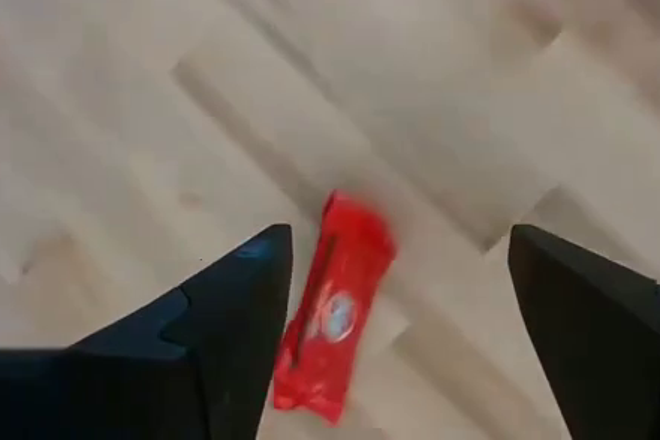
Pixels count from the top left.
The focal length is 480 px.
Relative to the jaws, the side-to-side position of the bar near x=330, y=312 is twenty-seven millimetres to the left.
Ignoring sideways offset, the bar near x=330, y=312 is ahead of the fingertips along the tool axis by sixty-nine millimetres.
